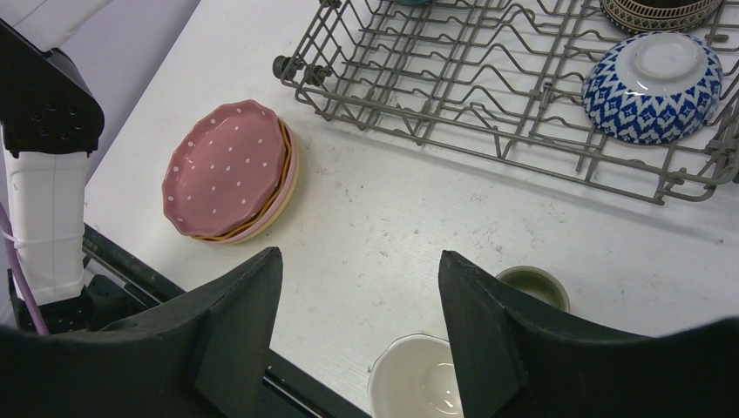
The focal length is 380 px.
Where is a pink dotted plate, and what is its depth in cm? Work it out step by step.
Location: (227, 161)
Edge pixels: (178, 230), (270, 110)
Size in pixels = √((270 − 178)² + (230 − 110)²) = 151 px
Real size ≈ 19.4 cm
Depth = focal length × real size ÷ size in pixels = 380 × 19.4 ÷ 151 = 48.8 cm
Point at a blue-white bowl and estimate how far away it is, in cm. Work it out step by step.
Location: (653, 82)
Edge pixels: (651, 32), (651, 144)
Size in pixels = 144 − 32 = 112 px
Real size ≈ 10.4 cm
Depth = focal length × real size ÷ size in pixels = 380 × 10.4 ÷ 112 = 35.3 cm
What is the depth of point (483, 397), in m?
0.094
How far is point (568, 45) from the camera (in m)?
0.431
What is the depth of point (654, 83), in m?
0.335
